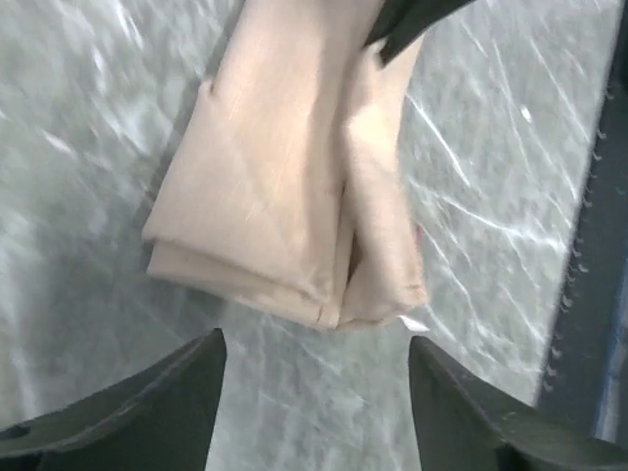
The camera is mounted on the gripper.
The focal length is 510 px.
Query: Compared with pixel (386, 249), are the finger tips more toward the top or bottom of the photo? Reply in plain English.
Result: The finger tips are closer to the bottom edge than pixel (386, 249).
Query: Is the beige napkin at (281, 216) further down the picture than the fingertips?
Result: No.
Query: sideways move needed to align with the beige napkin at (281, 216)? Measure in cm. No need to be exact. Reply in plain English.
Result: The lateral move that lines the hand up with the beige napkin at (281, 216) is 2 cm left.
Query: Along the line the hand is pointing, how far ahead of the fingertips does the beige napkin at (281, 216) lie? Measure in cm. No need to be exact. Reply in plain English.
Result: Looking down the gripper's axis, the fingertips are behind the beige napkin at (281, 216) by 9 cm.
